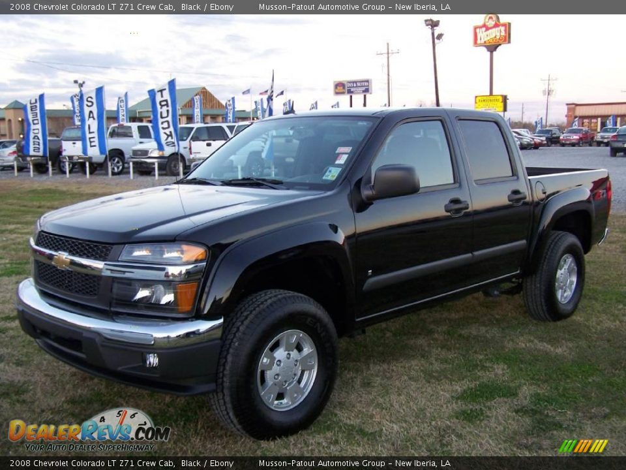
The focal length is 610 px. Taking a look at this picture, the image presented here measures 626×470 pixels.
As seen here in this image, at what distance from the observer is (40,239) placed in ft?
11.3

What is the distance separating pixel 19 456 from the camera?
3072 mm

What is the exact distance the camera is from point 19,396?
3729mm

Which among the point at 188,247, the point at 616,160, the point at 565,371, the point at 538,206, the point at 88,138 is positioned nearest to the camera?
the point at 188,247

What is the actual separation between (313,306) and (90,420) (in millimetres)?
1417

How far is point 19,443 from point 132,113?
75058mm

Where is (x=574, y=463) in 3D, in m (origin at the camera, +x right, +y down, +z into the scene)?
(1.31, 1.14, 3.04)

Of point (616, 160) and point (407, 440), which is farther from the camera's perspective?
point (616, 160)

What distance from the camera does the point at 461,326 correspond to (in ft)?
17.0

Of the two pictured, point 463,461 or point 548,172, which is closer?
point 463,461

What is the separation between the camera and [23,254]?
313 inches

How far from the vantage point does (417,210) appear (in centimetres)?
394

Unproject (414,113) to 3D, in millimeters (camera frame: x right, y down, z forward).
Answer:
(703, -843, 4215)

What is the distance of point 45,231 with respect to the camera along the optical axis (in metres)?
3.40

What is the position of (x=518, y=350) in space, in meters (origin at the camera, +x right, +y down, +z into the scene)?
(1.56, 0.87, 4.60)

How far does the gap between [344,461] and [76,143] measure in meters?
22.6

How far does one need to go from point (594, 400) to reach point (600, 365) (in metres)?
0.62

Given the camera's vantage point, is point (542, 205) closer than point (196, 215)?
No

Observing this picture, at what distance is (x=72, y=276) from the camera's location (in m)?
3.17

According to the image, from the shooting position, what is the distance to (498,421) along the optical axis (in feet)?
11.3

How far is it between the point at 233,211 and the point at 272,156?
1.08 metres

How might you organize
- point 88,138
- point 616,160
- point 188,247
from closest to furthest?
point 188,247 → point 88,138 → point 616,160

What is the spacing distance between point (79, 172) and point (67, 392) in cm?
2289
